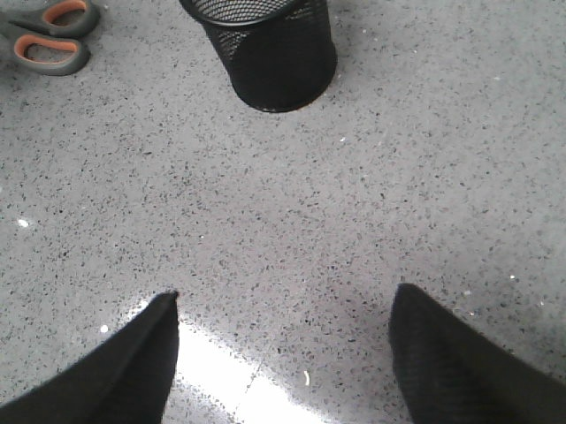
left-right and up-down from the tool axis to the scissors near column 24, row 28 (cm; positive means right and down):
(-22.9, -8.0)
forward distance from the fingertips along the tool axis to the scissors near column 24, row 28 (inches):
12.7
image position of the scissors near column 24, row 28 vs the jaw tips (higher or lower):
higher
